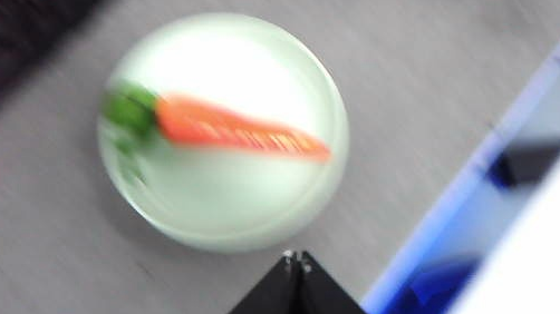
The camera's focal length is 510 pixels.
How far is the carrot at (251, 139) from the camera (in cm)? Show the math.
True size ≈ 14.8 cm
Endpoints: (155, 112), (325, 160)
Size in the image = √((325 - 155)² + (160 - 112)²) = 177 px
Distance from the camera = focal length × true size / size in the image = 510 × 14.8 / 177 = 42.6 cm
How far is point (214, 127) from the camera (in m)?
0.415
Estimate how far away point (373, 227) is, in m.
0.414
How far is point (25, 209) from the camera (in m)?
0.429
